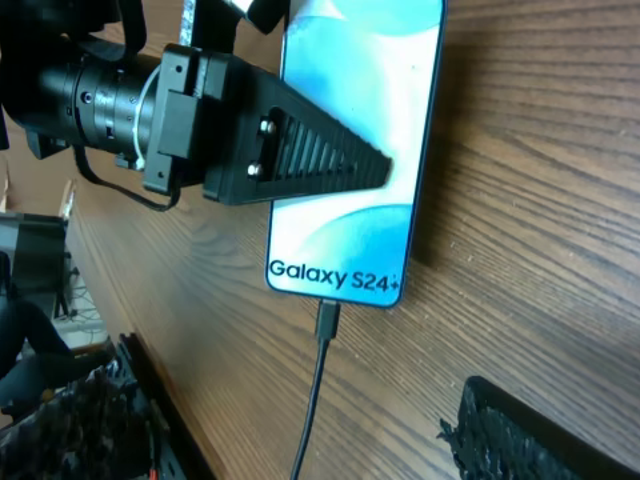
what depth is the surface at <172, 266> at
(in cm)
About 48.9cm.

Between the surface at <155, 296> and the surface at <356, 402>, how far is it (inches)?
About 12.7in.

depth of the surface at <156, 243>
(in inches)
About 20.5in.

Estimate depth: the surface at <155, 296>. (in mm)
About 517mm.

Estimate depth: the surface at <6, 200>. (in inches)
About 28.6in.

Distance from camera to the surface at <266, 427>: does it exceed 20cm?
Yes.

